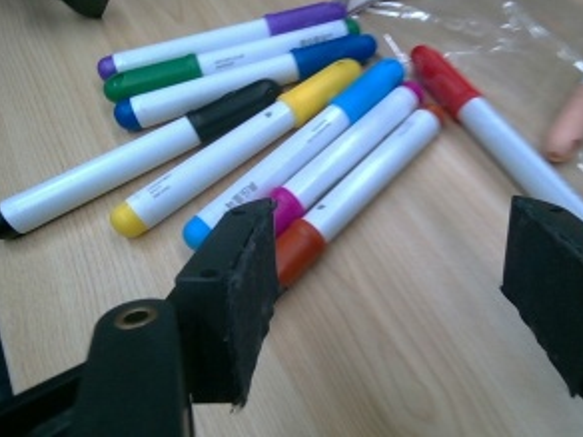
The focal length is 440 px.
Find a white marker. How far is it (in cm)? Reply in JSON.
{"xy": [312, 232], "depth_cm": 16.9}
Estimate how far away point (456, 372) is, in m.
0.158
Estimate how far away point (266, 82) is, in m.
0.210
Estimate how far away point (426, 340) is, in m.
0.163
